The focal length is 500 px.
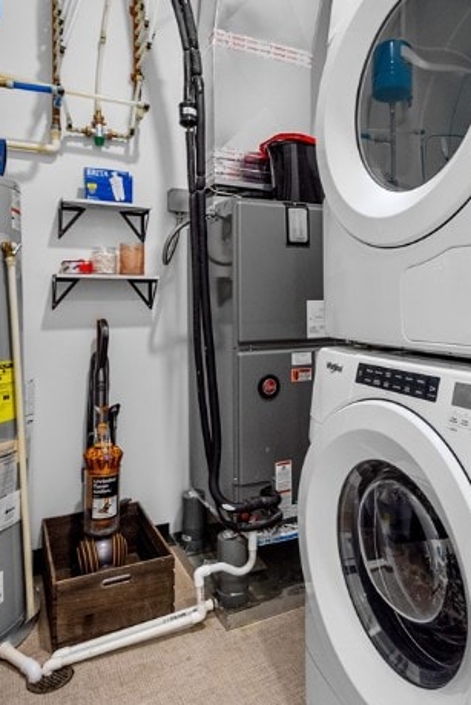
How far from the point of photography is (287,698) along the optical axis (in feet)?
4.69

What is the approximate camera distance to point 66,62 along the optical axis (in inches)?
79.2

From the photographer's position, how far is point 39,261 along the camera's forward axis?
201cm

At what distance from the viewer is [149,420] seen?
7.32 ft

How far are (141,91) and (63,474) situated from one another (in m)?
1.63

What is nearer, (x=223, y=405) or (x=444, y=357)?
(x=444, y=357)

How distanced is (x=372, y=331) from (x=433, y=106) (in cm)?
47

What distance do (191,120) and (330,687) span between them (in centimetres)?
176

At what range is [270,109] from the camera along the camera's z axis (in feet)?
6.70

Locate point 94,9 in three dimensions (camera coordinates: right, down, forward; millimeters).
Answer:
(-581, -1428, 2031)

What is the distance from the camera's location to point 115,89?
2.09 m

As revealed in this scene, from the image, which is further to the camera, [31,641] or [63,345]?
[63,345]

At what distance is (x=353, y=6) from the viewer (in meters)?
0.99

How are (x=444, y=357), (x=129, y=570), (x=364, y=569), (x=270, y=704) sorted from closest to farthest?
(x=444, y=357), (x=364, y=569), (x=270, y=704), (x=129, y=570)

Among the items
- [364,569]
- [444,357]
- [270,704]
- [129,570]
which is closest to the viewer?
[444,357]

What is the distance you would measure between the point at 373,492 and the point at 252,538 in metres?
0.85

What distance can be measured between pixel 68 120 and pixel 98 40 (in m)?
0.38

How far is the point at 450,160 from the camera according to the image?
811mm

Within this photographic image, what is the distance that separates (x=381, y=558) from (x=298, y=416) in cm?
83

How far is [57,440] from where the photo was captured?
2.09 metres

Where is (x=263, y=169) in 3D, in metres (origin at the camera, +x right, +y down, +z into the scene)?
(0.12, -0.77, 2.02)

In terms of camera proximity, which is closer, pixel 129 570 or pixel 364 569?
pixel 364 569

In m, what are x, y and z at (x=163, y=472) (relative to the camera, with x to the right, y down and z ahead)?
(-0.31, 0.52, 2.27)
